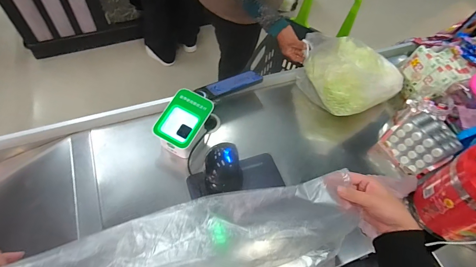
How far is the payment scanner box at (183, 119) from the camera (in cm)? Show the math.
Edges: (198, 94), (166, 149)
Actual span ≈ 16.5 cm
Span in the image = √((198 - 166)² + (149 - 94)²) = 64 px
Focal length ≈ 290 px
Distance = focal length × actual span / span in the image = 290 × 16.5 / 64 = 74.8 cm
